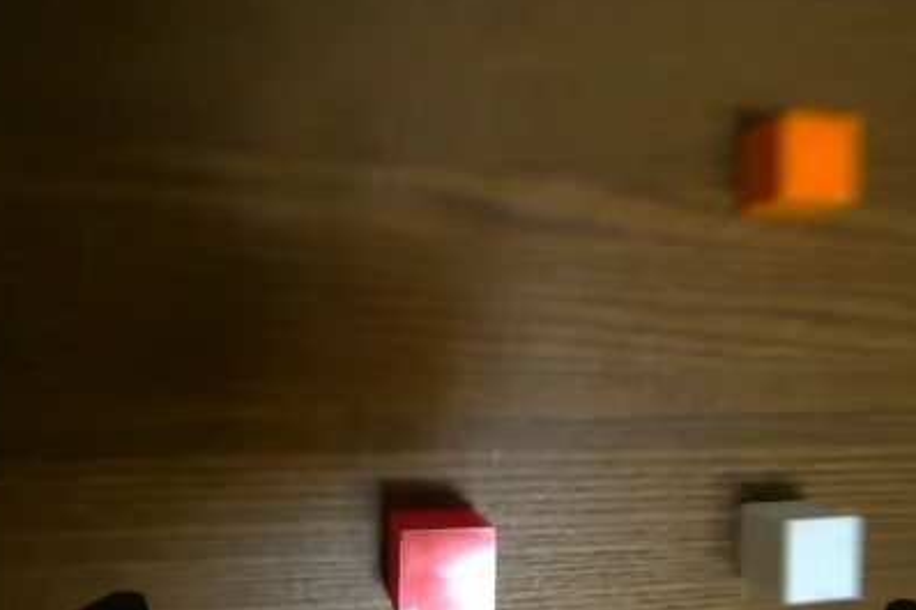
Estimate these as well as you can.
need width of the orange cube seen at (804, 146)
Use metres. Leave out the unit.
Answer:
0.034
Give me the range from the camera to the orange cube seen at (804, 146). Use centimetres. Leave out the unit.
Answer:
22.2
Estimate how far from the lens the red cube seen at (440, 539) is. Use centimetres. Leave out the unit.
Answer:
19.4
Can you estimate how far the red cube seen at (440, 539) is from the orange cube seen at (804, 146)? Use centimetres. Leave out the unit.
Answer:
15.6
